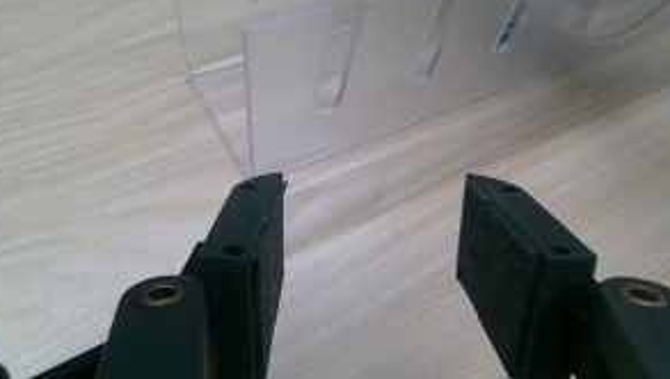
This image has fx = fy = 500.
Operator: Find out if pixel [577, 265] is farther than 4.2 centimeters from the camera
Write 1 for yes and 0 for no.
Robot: 1
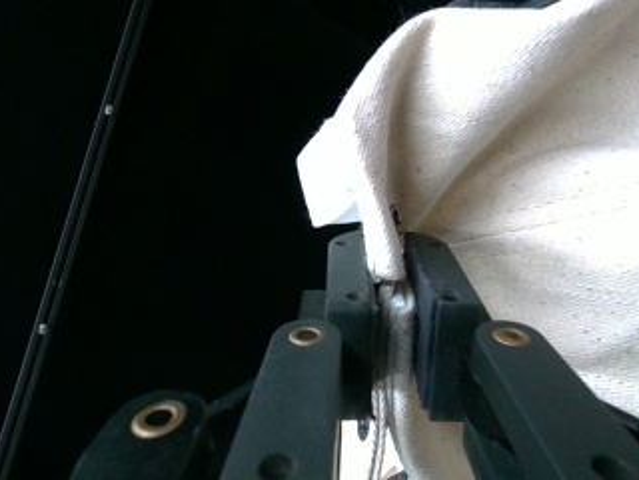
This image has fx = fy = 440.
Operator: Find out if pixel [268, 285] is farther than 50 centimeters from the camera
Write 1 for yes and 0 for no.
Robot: 1
